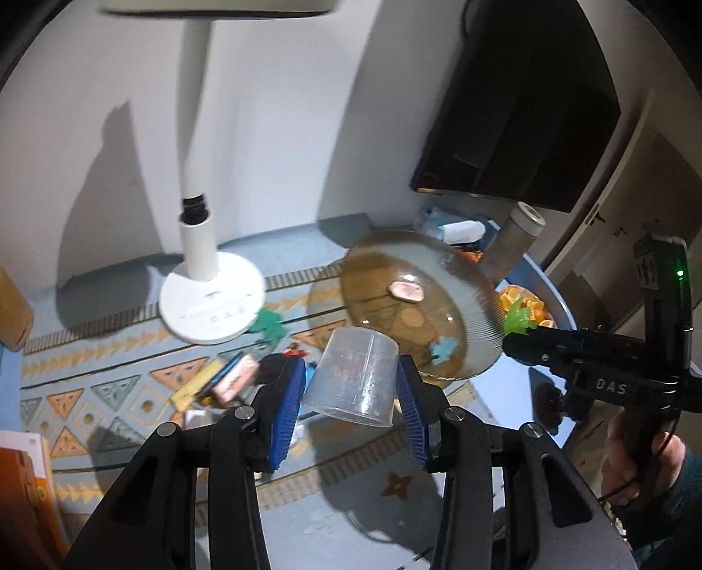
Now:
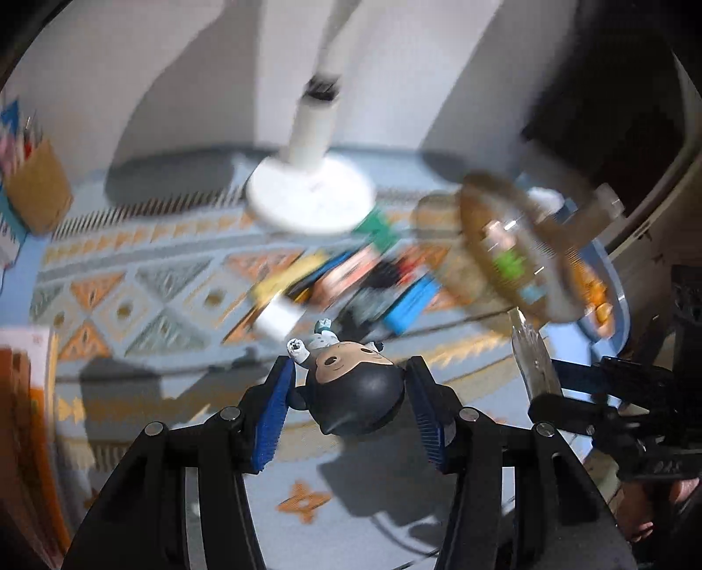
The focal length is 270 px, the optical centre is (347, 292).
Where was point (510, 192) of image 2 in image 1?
[414, 240]
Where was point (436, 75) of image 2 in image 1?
[311, 149]
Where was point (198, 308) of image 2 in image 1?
[138, 414]
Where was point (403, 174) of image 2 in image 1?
[300, 253]
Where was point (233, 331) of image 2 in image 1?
hidden
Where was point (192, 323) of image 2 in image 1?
[136, 425]
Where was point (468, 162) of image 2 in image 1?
[371, 218]
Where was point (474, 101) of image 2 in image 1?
[360, 161]
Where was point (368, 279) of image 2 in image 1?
[257, 378]
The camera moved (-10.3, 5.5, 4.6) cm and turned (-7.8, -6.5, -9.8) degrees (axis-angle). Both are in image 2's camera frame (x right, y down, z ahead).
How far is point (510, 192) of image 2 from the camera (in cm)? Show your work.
Same point in image 1: (414, 240)
Lens distortion: too large to triangulate
Depth by eye ~ 39.6 cm
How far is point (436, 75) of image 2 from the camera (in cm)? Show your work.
Same point in image 1: (311, 149)
Lens distortion: too large to triangulate
Depth by eye ~ 28.2 cm
